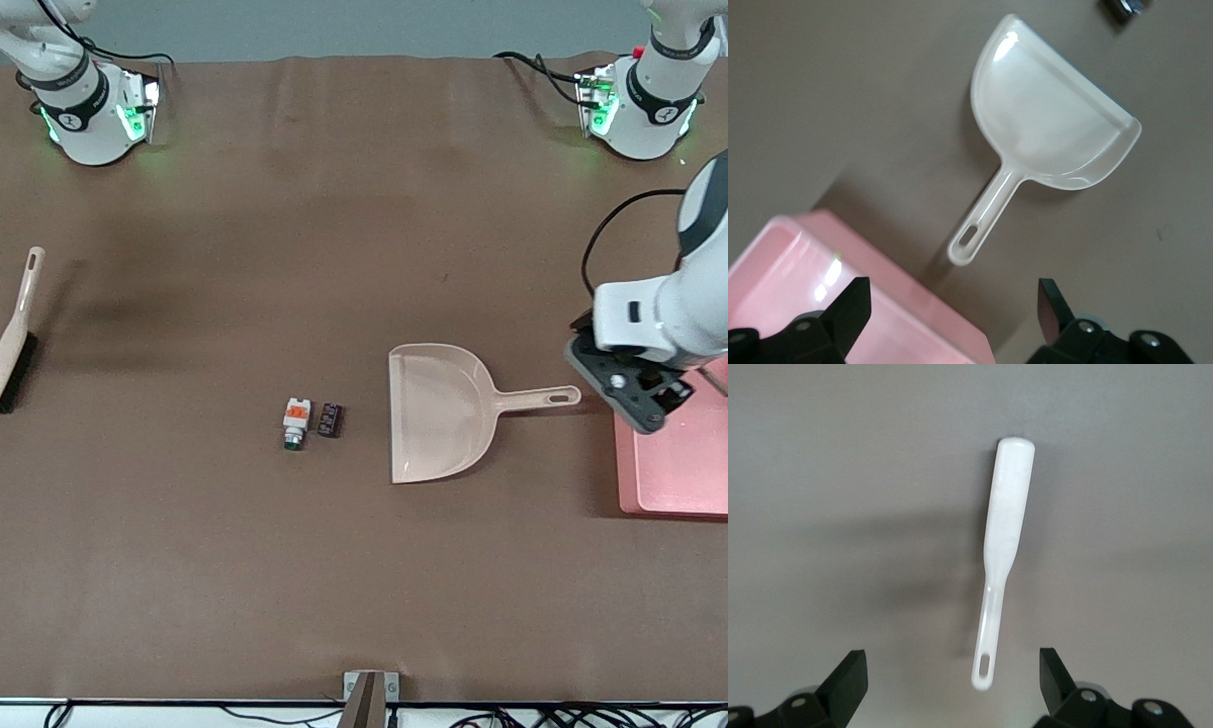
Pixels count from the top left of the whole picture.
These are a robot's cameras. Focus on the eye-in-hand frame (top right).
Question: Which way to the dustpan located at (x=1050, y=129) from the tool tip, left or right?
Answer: right

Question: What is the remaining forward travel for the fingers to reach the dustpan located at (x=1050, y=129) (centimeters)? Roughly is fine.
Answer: 25

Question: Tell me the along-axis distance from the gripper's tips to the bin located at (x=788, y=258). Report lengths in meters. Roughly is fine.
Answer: 0.22

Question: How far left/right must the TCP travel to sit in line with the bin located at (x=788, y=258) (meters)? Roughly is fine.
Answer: 0.24 to the left

